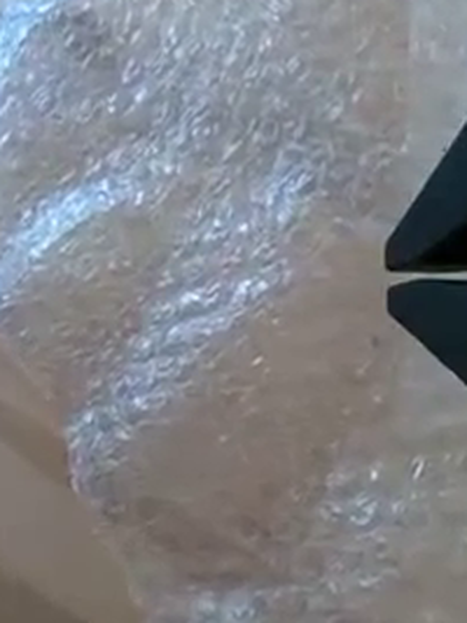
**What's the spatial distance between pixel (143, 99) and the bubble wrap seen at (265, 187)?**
5.7 centimeters

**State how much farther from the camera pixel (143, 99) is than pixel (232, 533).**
5.1 centimeters

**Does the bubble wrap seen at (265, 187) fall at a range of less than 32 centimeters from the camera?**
yes

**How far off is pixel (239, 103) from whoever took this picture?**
23.2 centimeters

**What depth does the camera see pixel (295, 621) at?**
18.4 centimeters

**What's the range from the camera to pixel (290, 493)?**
19.4 centimeters

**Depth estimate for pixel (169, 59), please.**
24.9 centimeters

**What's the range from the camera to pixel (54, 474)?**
22.9 centimeters

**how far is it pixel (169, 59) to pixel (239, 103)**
3.3 centimeters

